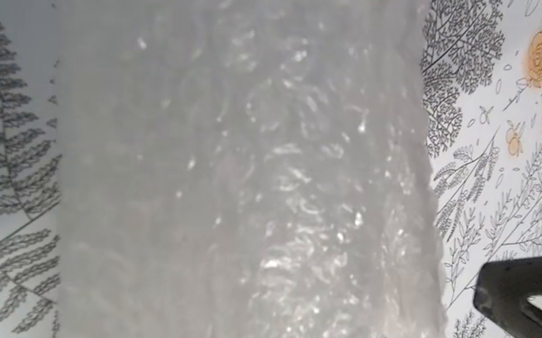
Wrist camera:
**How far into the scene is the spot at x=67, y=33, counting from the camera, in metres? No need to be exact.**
0.14 metres

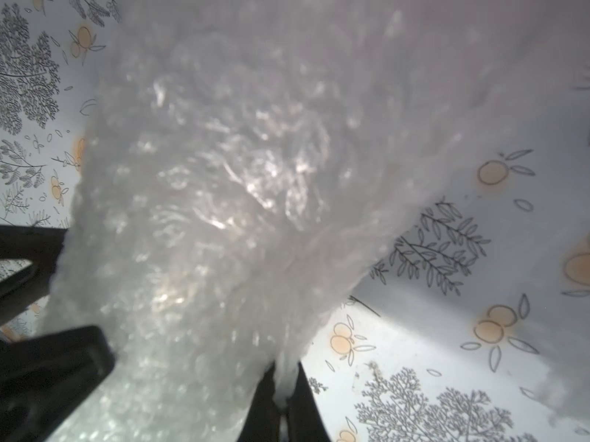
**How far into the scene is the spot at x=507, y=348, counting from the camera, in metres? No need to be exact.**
0.10 metres

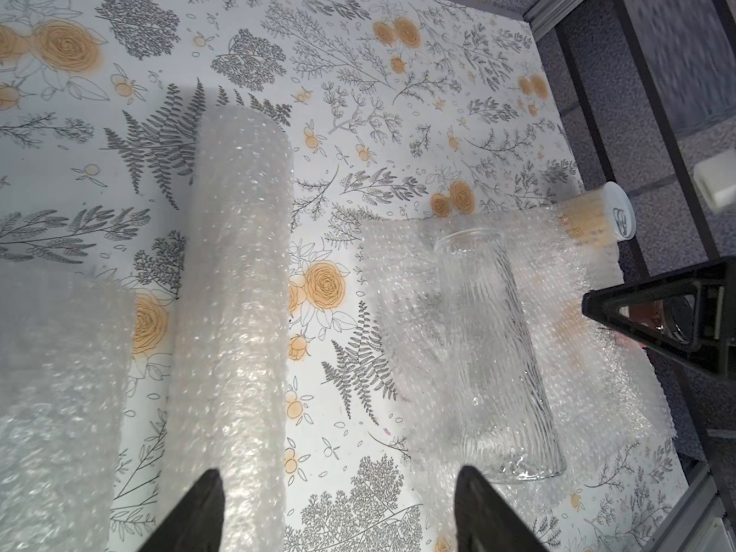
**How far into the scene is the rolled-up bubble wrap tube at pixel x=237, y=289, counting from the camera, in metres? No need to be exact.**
0.22 metres

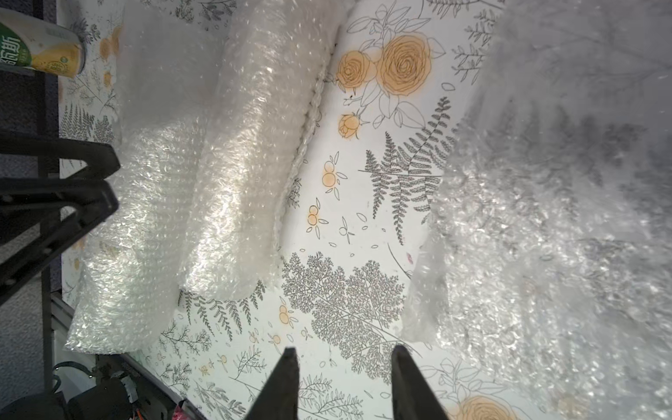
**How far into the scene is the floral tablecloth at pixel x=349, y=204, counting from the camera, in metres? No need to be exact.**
0.24 metres

